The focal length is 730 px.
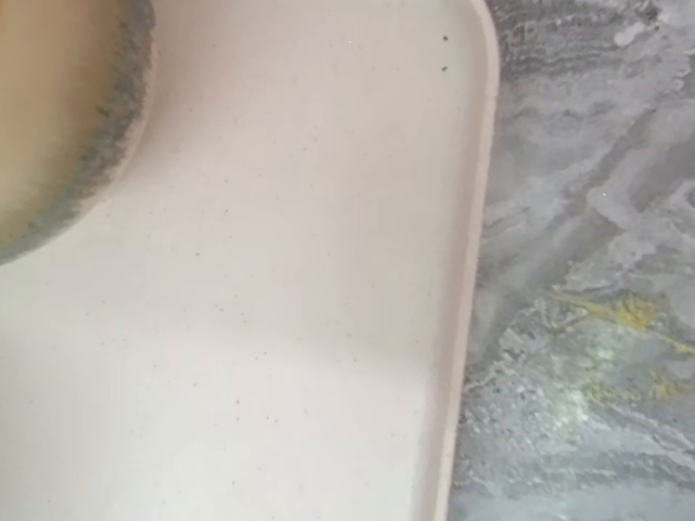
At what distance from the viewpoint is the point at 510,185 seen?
0.644ft

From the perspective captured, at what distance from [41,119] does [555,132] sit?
0.128 m

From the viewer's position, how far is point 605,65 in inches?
7.63

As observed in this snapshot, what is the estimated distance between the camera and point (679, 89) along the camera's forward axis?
192mm

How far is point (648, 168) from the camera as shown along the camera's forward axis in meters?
0.193

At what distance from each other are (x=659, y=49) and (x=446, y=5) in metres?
0.055

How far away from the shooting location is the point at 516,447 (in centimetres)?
19.8

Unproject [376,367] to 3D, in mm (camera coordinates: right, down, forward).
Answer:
(7, 26, 197)

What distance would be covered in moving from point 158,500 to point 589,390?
11.8cm

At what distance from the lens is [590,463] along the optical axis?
0.643ft

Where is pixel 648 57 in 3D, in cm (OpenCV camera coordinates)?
(7.6, -4.9, 19.3)

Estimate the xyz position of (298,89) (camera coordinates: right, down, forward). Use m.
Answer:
(-0.014, -0.044, 0.197)

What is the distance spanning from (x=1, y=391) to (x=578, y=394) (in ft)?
0.523

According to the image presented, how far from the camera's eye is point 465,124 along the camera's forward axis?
191 mm

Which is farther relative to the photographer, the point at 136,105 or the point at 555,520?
the point at 555,520

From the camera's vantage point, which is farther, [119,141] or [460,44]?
[460,44]

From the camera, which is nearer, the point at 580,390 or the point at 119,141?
the point at 119,141

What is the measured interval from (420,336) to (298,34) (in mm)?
83

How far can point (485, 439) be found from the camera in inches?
7.81

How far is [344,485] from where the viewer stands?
198 mm

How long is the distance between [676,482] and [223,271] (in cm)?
12.4
